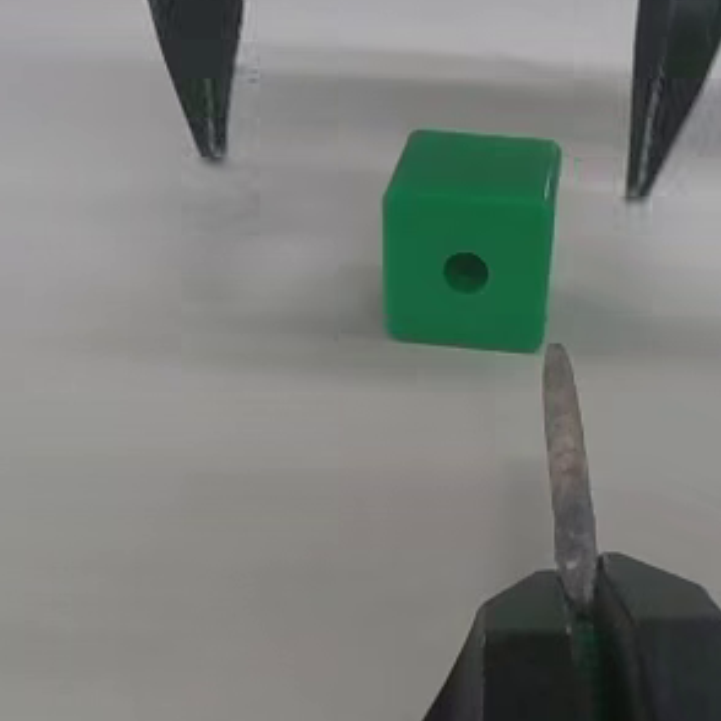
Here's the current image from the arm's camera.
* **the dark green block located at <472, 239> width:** 1.1 inches
